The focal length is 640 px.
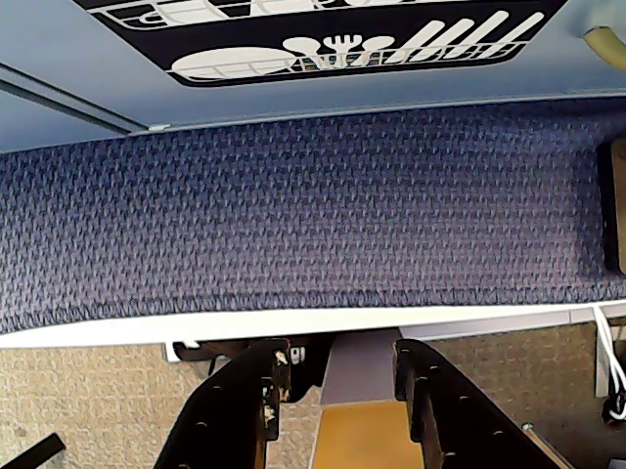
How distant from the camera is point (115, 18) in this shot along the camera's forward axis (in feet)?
0.736
